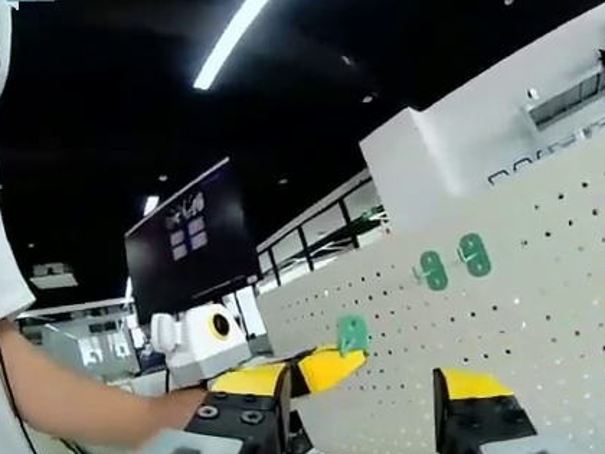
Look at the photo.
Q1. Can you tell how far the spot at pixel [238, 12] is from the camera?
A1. 1.33 m.

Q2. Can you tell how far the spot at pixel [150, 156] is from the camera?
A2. 2.59 m.

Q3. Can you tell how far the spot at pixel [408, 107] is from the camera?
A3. 2.85 m.

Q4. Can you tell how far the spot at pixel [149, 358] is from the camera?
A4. 3.92 m.

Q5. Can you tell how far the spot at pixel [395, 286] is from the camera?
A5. 0.35 m.

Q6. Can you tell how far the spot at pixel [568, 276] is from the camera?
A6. 0.19 m.

